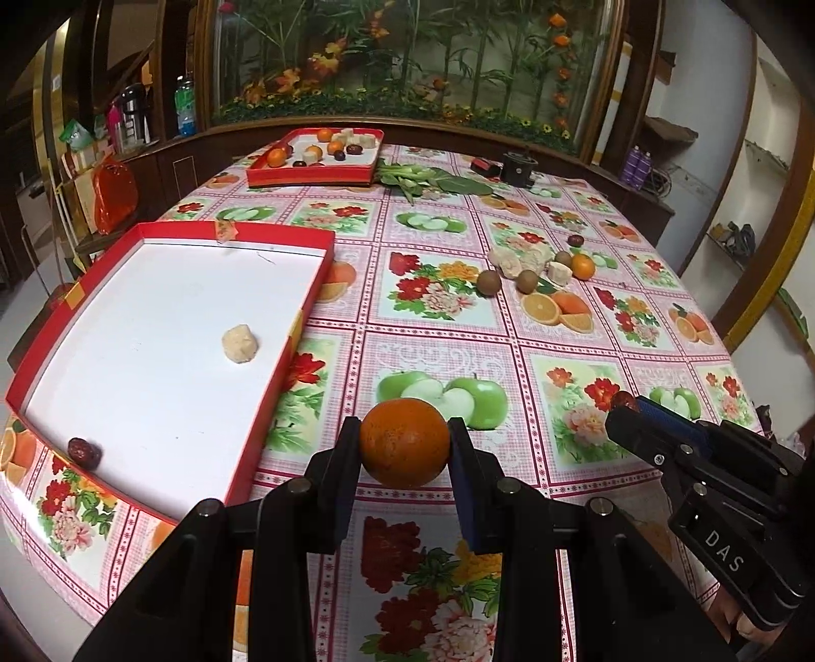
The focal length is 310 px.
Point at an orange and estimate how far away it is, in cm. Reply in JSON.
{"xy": [403, 435], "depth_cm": 9.9}
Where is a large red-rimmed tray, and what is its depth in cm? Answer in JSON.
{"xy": [142, 338], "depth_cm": 18.9}
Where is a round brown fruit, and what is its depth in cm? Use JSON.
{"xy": [488, 283], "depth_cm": 26.8}
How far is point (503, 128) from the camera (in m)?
1.115
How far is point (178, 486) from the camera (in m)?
0.130
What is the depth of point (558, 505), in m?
0.072
